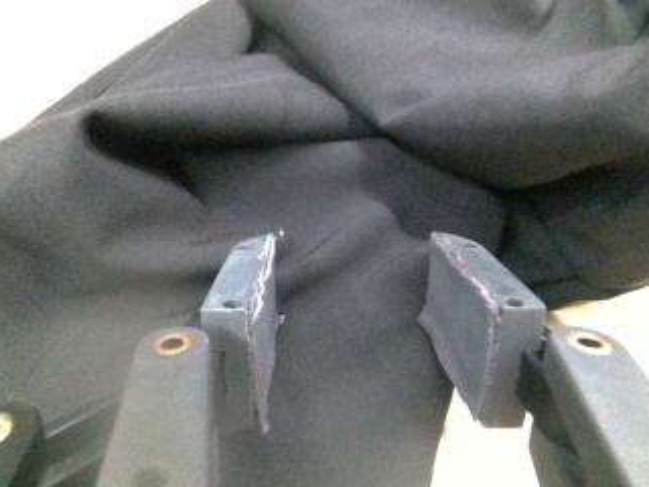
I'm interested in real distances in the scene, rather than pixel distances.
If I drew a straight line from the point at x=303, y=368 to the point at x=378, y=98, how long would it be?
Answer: about 7.9 centimetres
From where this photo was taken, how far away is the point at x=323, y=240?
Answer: about 12.0 centimetres
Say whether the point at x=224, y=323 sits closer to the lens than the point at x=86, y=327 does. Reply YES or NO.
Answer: YES
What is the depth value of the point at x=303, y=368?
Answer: about 10.5 centimetres
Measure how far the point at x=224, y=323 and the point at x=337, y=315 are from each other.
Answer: about 4.5 centimetres
